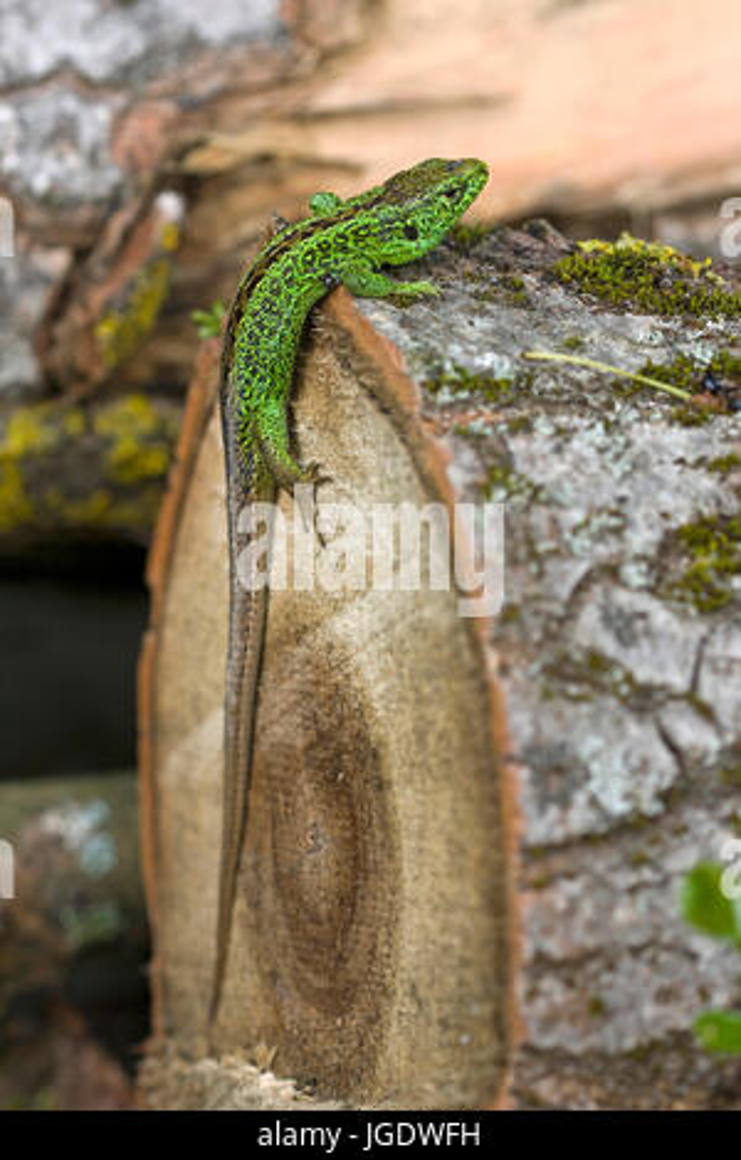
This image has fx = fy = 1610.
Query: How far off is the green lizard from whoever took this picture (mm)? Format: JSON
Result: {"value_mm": 292}
